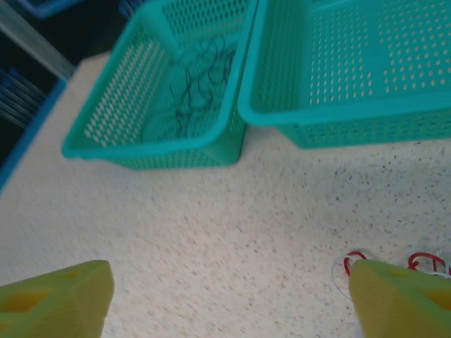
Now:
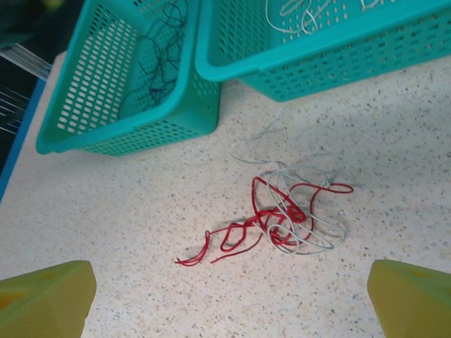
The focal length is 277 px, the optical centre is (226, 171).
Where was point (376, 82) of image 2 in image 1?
[393, 147]
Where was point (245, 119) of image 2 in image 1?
[267, 158]
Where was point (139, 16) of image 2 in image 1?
[175, 42]
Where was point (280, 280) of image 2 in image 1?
[284, 318]
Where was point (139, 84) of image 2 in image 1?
[165, 105]
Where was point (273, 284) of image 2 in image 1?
[278, 321]
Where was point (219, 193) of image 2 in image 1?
[233, 225]
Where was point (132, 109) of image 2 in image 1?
[154, 127]
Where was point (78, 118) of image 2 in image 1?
[104, 128]
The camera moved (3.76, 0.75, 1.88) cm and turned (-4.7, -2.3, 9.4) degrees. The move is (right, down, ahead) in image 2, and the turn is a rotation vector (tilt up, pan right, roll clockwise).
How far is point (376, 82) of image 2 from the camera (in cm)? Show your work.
Match in image 1: (393, 147)
Lens distortion: small
Without the rotation = (393, 147) rotated by (4.7, 2.3, -9.4) degrees = (403, 94)
Parallax in x = 403 - 376 = 27 px
Pixels from centre = 403 - 226 = 177 px
Depth = (focal length * move right - pixels from centre * move ahead) / parallax = (277 * 3.76 - 177 * 1.88) / 27 = (1041.52 - 332.76) / 27 = 708.76 / 27 = 26.3 cm
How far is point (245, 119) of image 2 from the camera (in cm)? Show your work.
Match in image 1: (267, 158)
Lens distortion: small
Without the rotation = (267, 158) rotated by (4.7, 2.3, -9.4) degrees = (274, 127)
Parallax in x = 274 - 245 = 29 px
Pixels from centre = 274 - 226 = 48 px
Depth = (focal length * move right - pixels from centre * move ahead) / parallax = (277 * 3.76 - 48 * 1.88) / 29 = (1041.52 - 90.24) / 29 = 951.28 / 29 = 32.8 cm
